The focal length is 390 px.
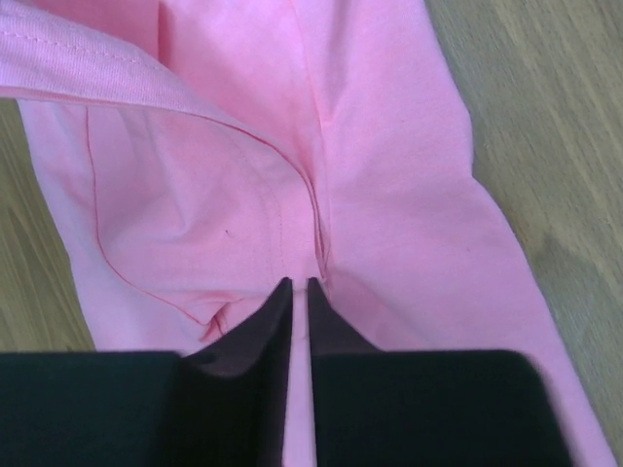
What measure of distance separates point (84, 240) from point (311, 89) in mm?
144

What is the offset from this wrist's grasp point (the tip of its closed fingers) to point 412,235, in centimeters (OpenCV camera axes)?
(4.7, -1.9, 1.5)

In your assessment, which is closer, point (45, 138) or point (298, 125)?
point (298, 125)

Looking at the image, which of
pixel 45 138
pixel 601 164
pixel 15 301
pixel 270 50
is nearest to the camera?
pixel 601 164

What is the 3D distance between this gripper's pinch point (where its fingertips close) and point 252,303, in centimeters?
4.7

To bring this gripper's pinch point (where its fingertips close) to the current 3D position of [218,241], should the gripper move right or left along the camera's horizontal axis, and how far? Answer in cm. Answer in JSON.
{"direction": "left", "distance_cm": 4.0}

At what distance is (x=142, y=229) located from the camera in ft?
0.62

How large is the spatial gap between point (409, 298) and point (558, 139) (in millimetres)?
90

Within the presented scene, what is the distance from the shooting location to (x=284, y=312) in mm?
111

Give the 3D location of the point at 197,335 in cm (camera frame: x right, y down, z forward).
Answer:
(-6.0, 5.1, 19.7)

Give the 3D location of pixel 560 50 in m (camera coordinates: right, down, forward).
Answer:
(0.100, -0.075, 0.154)

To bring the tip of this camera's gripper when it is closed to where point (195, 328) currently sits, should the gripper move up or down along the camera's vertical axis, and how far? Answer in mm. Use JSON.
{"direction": "down", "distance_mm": 28}

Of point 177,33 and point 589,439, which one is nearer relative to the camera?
point 589,439

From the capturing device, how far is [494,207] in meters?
0.16

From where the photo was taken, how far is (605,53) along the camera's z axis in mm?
150

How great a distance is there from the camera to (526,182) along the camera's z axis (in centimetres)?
16.2

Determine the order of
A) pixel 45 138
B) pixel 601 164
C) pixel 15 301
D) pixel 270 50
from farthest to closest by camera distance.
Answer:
pixel 15 301 → pixel 45 138 → pixel 270 50 → pixel 601 164

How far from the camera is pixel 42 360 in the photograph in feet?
0.11

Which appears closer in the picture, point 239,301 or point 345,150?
point 345,150

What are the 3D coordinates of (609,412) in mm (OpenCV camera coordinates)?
(127, 75, 163)

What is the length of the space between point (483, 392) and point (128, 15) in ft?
0.74

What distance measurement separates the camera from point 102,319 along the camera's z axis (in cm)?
21.2

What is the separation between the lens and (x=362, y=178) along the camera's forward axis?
0.16 metres

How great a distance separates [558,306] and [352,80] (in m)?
0.13

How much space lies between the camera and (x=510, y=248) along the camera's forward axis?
0.526 feet

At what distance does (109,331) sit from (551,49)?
0.25 m

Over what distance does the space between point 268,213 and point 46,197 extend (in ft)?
0.46
